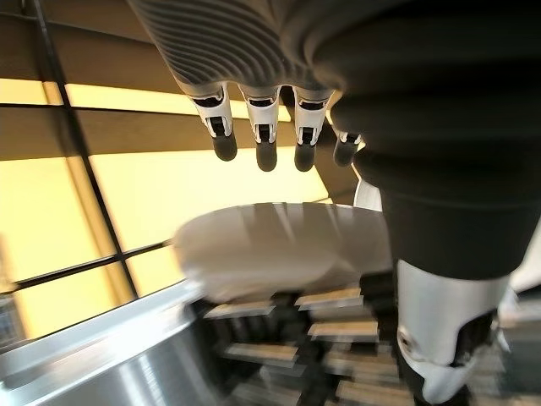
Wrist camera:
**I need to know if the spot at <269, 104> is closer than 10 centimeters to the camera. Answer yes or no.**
No

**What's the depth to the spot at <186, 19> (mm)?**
63 millimeters

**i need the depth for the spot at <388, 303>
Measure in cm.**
11.8 centimeters

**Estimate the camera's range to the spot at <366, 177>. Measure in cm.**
6.5 centimeters

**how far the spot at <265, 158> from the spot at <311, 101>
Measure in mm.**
40 millimeters

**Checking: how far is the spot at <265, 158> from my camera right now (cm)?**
15.1 centimeters

